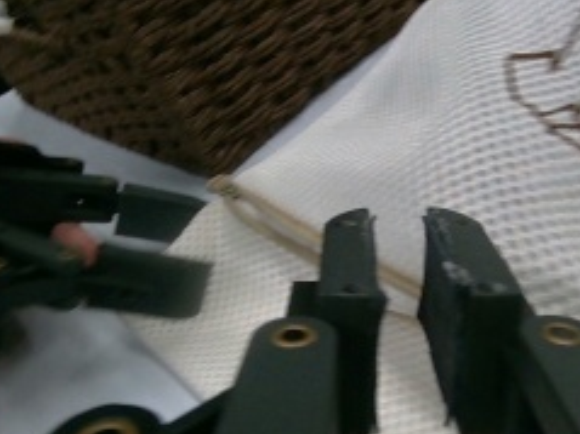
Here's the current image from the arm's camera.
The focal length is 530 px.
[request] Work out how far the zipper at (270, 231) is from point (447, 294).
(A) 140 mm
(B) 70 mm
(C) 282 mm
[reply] A
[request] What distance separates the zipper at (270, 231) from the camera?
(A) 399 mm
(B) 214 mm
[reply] B
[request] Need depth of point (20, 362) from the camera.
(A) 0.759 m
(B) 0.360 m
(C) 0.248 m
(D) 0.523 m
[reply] C
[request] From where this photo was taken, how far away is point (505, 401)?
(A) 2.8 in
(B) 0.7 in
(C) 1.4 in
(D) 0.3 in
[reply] A
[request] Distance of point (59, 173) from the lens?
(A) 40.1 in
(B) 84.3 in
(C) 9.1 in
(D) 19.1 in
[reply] C
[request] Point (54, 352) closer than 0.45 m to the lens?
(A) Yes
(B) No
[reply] A
